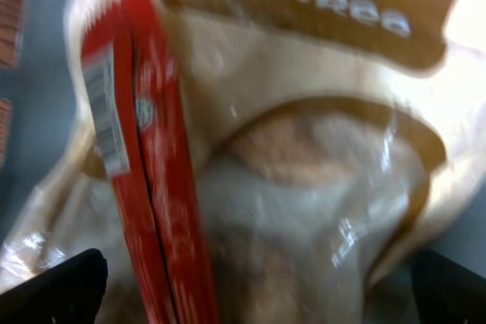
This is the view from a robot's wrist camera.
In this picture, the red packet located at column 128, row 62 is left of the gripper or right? Left.
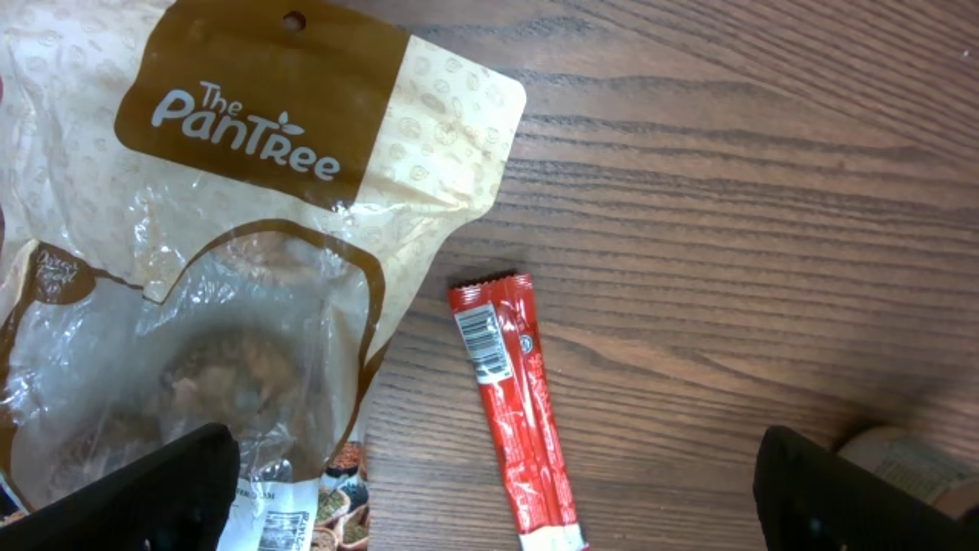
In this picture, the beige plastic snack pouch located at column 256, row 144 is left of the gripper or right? Left.
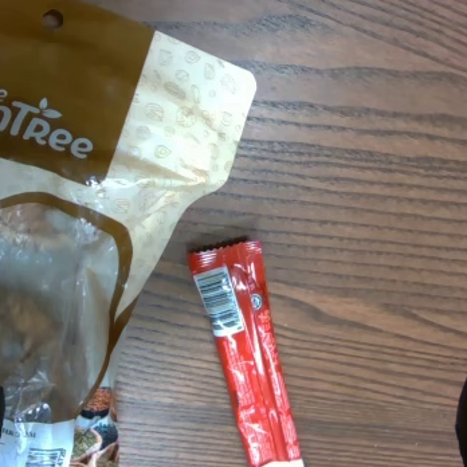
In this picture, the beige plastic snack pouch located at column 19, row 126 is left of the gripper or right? Left.
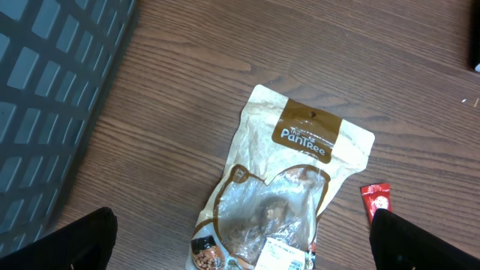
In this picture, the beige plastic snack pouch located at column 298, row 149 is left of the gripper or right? Right.
